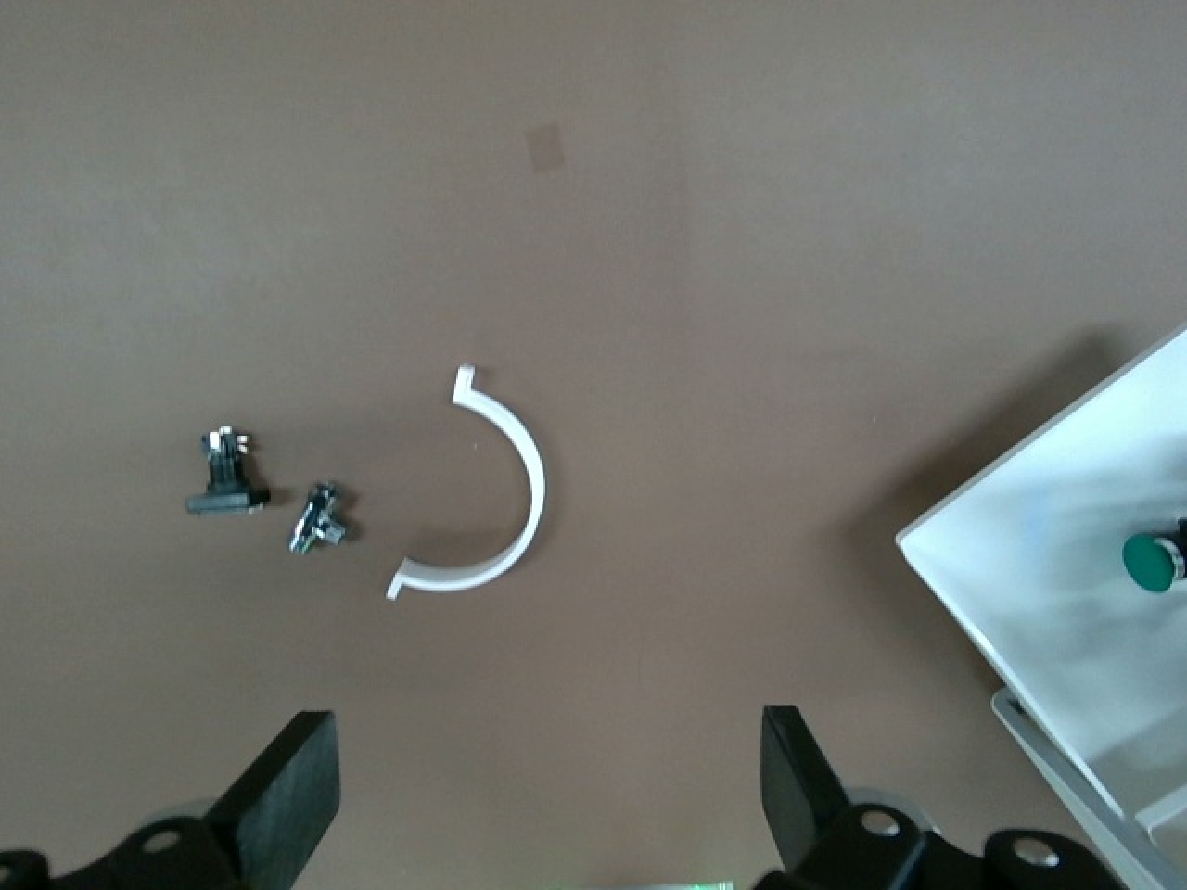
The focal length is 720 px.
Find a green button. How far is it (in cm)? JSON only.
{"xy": [1152, 566], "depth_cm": 52.3}
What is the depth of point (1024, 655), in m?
0.56
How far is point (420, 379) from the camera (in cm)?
54.7
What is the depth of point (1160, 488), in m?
0.53
